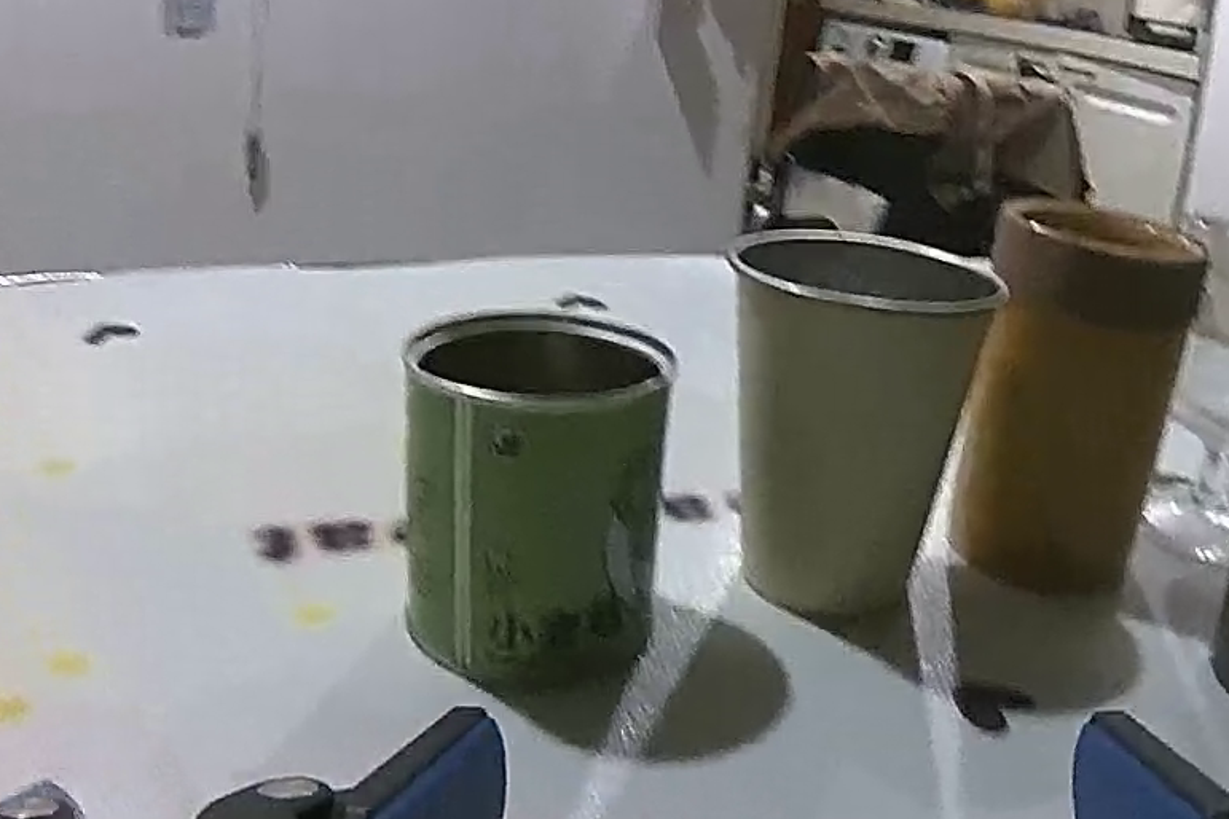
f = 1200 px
To make space for a caption beside the brown cylinder at (1073,392), away from the beige metal cup, should the image be padded on the left or right edge?
Answer: right
Suppose someone at the camera is told the brown cylinder at (1073,392) is rightward of the beige metal cup. Were they told the truth?
Answer: yes
